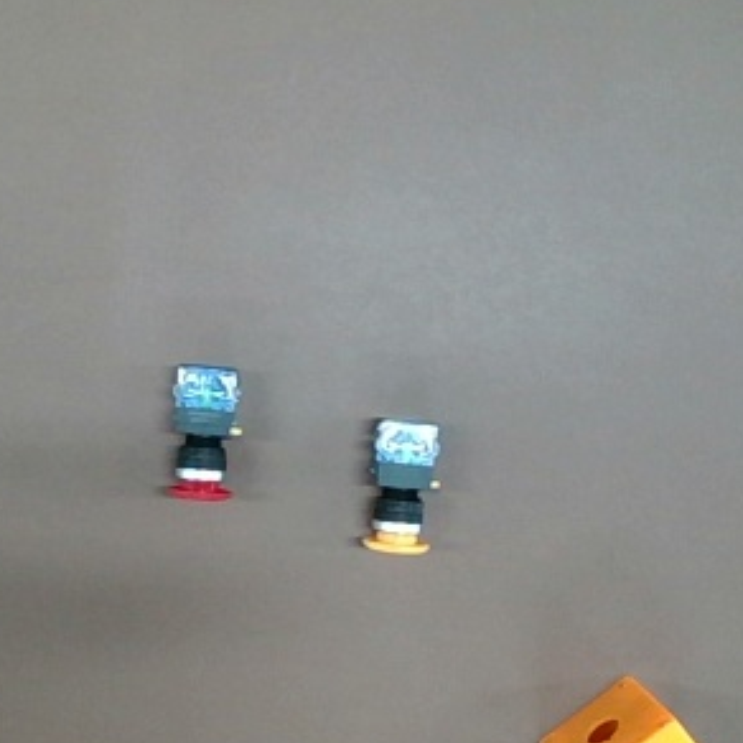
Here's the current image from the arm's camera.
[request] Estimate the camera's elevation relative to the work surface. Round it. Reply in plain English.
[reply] It's 59 centimetres up.
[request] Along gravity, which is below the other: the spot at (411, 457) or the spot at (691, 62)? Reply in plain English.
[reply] The spot at (691, 62) is lower.
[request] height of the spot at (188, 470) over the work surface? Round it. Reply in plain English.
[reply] It's 3 centimetres up.
